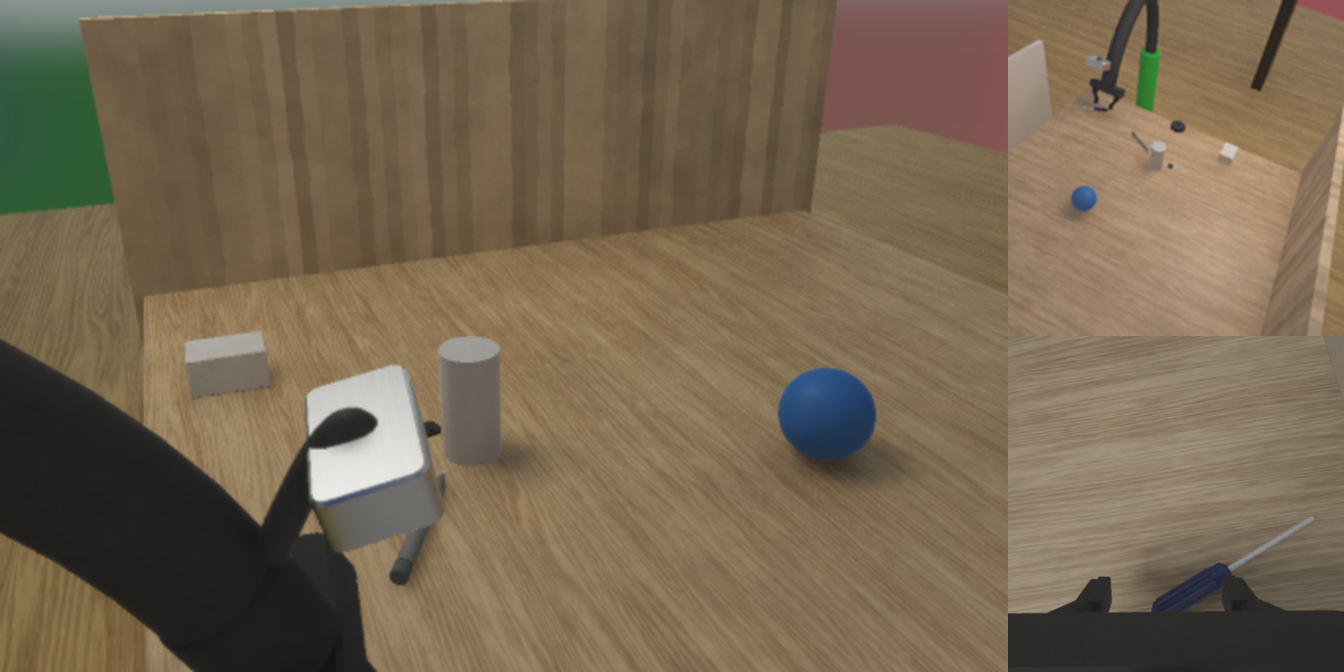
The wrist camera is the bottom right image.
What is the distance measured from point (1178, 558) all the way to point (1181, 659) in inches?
4.21

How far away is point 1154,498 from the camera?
0.18 metres

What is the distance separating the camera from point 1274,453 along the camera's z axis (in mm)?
182

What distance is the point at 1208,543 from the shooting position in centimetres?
17.2

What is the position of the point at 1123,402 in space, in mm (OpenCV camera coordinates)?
(-35, -69, 196)

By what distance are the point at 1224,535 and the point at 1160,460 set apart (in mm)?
61

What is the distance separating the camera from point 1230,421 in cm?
18.8

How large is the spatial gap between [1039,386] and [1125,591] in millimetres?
154

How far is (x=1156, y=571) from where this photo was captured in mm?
171

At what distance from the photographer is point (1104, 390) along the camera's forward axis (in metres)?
0.20

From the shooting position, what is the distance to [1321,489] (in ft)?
0.57

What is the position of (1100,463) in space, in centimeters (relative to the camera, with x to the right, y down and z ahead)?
(-4.9, -2.6, 18.8)

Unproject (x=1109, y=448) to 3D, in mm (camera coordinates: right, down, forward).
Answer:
(-44, -36, 190)

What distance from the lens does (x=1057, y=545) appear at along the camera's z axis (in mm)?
178

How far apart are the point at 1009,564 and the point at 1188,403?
0.15 meters

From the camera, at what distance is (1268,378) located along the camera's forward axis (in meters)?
0.19
